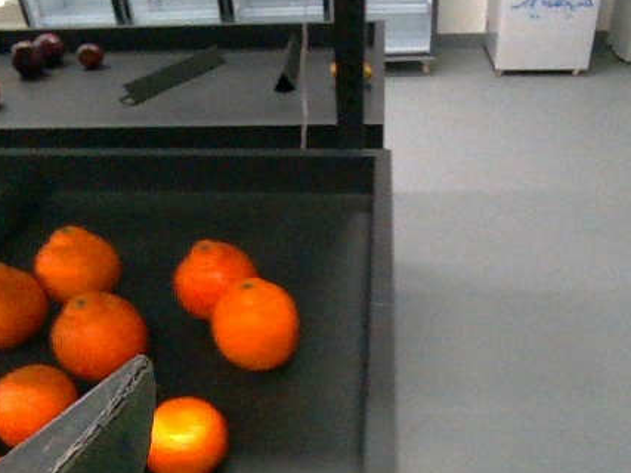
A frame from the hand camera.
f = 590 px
For point [348, 129] and point [148, 411], whose distance to the camera is larger? Answer: point [348, 129]
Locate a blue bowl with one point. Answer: No blue bowl in view, so I can't say.
What's the camera's distance to point [172, 472]? Answer: Depth: 505 mm.
depth check: point [176, 447] beyond the oranges @ [254, 322]? (Y/N) Answer: N.
